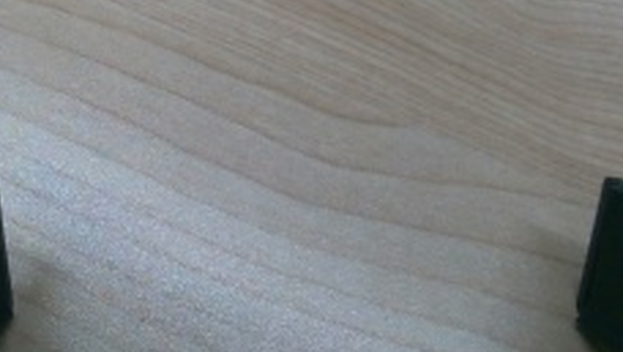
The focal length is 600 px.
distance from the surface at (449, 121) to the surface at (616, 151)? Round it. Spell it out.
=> Three centimetres.
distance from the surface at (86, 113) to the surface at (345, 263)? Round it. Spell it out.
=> Six centimetres.
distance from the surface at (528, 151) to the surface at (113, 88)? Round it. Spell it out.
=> Eight centimetres.
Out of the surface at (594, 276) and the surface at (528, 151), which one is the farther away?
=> The surface at (528, 151).
